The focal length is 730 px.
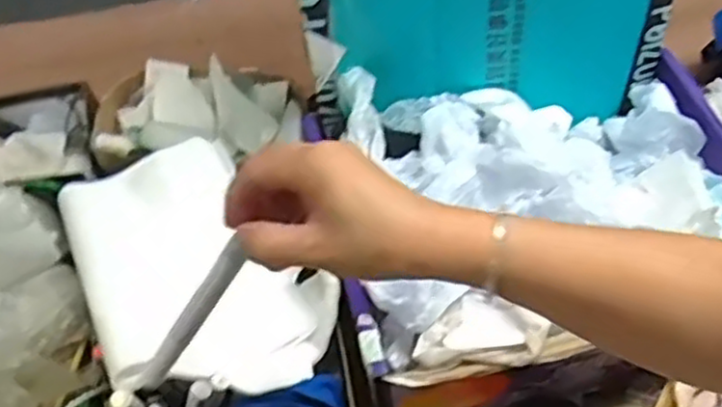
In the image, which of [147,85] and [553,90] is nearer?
[553,90]

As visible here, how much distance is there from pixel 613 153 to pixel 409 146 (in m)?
0.236

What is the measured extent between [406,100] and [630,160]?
23.7 cm

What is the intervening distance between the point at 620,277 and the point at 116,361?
37.3 cm

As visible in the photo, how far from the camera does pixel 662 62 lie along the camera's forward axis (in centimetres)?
75.6

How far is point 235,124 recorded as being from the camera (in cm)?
82.2

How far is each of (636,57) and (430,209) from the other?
45.8 cm

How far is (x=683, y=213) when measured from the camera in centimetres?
62.6

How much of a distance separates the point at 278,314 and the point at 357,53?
9.63 inches

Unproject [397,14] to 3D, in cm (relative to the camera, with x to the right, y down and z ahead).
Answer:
(3.5, -16.4, 66.0)

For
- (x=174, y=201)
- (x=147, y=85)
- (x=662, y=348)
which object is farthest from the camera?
(x=147, y=85)

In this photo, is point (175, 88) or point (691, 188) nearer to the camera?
point (691, 188)

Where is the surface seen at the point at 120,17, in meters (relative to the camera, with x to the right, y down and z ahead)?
(-0.318, -0.249, 1.100)

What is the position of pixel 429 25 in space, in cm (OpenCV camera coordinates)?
(6.4, -15.9, 67.3)

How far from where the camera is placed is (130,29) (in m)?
1.084

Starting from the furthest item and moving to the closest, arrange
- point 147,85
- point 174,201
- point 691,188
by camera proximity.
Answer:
1. point 147,85
2. point 174,201
3. point 691,188

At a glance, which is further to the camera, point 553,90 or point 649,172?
point 553,90

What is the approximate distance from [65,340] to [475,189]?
0.360 meters

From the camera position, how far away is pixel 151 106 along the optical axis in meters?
0.838

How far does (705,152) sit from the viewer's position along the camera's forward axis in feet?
2.266

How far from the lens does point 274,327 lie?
630 mm

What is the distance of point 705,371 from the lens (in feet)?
1.178

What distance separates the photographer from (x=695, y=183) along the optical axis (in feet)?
2.045
